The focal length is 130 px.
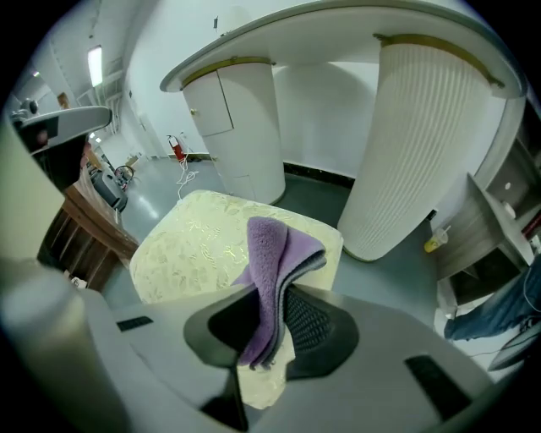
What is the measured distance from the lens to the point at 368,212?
1.138 ft

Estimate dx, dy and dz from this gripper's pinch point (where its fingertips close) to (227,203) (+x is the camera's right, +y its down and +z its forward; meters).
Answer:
(-0.071, -0.081, 0.109)

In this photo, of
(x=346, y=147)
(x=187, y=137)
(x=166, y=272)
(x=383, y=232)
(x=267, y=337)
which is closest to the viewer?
(x=267, y=337)

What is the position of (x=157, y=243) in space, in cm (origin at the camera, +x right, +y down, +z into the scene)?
(-20.3, 4.3, 17.8)

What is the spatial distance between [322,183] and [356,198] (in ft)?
1.724

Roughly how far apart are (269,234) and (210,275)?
10.5 cm

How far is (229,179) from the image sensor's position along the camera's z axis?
623 millimetres

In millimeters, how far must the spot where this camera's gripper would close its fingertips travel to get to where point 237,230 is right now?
90

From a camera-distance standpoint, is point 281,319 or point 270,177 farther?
point 270,177

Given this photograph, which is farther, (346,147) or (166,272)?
(346,147)

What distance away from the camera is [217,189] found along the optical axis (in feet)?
3.454

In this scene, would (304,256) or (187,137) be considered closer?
(304,256)

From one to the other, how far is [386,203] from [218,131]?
0.618m

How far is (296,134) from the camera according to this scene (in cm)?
73.9

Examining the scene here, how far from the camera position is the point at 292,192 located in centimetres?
85.9

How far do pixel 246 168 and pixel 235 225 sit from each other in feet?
1.505

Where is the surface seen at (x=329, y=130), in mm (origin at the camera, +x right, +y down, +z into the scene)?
(327, -512, 610)

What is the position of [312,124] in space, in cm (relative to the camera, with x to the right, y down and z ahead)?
(23.6, -56.3, 63.5)

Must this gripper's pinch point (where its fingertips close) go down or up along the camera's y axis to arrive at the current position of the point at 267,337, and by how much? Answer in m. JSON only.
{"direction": "down", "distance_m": 0.046}

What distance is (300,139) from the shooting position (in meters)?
0.746

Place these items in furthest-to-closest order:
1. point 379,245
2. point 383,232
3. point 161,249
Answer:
point 379,245, point 383,232, point 161,249

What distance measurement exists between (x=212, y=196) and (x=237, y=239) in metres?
0.125

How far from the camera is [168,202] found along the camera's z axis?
1.059 metres

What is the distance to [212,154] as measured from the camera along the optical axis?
0.523 meters

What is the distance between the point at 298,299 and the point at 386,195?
359 mm

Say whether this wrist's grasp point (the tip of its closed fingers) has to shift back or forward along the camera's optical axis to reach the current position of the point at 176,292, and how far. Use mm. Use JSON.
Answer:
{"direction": "forward", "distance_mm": 22}

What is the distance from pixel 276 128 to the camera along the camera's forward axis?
528 millimetres
